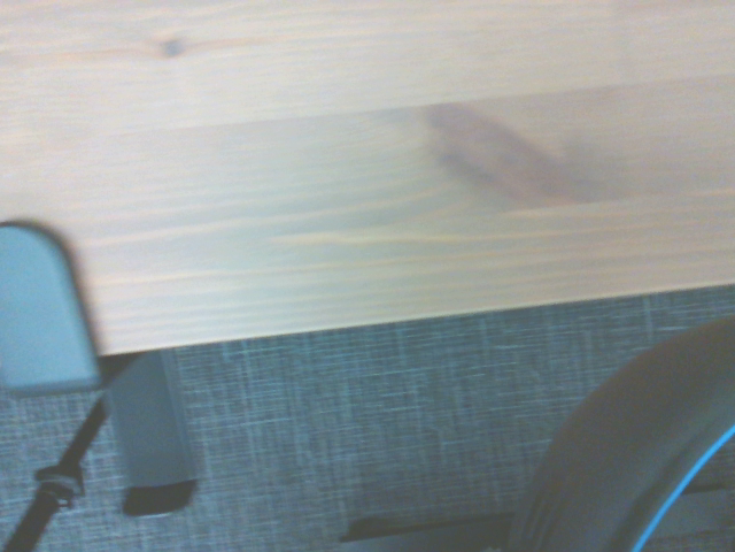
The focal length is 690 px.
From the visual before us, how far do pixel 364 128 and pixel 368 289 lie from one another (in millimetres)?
64

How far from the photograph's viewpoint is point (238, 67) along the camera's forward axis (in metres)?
0.271

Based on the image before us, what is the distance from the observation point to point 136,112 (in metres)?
0.271

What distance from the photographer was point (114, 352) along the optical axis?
0.279 meters

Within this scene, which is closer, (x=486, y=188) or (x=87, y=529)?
(x=486, y=188)

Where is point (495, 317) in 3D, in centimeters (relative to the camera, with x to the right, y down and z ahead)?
(18.9, 5.9, 102.4)

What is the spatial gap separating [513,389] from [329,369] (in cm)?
27.6

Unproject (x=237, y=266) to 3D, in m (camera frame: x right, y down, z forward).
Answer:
(-0.052, -0.005, 0.279)

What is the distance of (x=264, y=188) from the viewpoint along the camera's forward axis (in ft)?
0.907

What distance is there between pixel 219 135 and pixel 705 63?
0.195 meters

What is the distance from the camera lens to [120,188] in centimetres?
27.3

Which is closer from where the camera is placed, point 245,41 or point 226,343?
point 245,41

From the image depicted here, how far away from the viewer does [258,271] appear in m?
0.279

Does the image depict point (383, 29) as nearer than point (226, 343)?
Yes

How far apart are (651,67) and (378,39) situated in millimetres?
109

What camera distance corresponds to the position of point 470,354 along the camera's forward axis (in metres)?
1.027

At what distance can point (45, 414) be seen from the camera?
100.7 centimetres

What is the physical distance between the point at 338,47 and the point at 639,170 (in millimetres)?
130

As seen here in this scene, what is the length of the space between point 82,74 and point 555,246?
0.197 metres

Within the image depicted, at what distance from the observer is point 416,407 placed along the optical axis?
1.030 meters

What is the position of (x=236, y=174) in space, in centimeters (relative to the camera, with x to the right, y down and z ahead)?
(-5.2, -4.1, 27.5)
